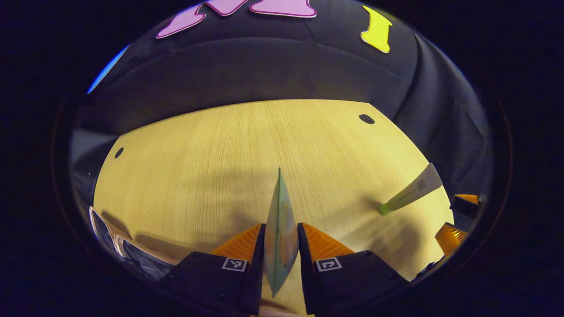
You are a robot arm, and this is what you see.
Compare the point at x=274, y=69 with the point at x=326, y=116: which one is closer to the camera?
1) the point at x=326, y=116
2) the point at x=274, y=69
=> 2
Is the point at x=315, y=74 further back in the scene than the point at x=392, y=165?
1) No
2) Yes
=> 2
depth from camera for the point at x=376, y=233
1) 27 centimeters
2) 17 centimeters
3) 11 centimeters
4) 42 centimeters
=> 2
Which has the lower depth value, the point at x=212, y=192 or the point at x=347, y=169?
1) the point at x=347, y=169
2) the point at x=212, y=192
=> 2
